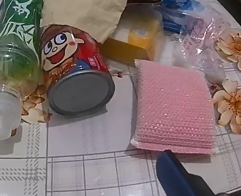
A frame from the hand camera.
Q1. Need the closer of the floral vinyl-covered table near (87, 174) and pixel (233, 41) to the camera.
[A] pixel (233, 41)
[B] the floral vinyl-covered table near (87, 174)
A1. B

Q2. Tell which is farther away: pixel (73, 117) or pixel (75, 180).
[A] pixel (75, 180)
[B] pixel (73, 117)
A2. B

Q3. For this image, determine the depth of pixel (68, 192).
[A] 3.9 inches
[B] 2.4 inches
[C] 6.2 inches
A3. C

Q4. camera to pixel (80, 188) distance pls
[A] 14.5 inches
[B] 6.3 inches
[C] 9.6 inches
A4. B

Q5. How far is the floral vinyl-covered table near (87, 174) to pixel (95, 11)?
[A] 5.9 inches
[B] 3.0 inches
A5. A

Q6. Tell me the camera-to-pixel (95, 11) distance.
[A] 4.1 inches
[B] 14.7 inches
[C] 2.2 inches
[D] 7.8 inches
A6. D

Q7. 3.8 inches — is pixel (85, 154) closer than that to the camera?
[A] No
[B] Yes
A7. A

